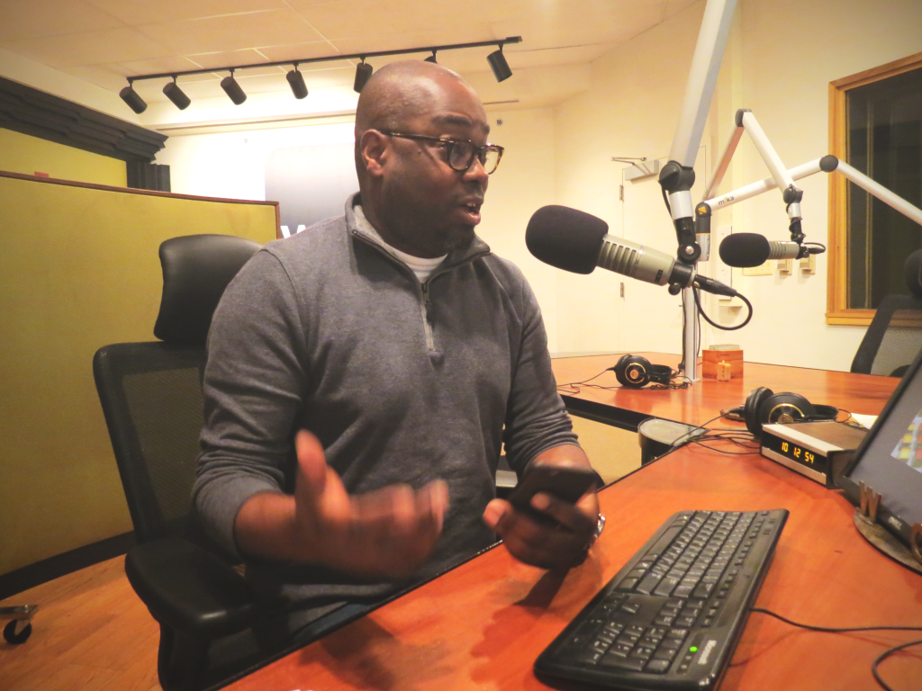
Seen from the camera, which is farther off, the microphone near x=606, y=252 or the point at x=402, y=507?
microphone near x=606, y=252
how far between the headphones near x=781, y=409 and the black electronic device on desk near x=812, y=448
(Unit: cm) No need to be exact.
20
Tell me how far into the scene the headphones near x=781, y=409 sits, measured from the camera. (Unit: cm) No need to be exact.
111
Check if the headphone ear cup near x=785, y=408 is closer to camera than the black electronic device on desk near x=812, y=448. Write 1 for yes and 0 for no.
0
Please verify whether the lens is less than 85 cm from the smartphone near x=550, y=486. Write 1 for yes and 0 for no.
1
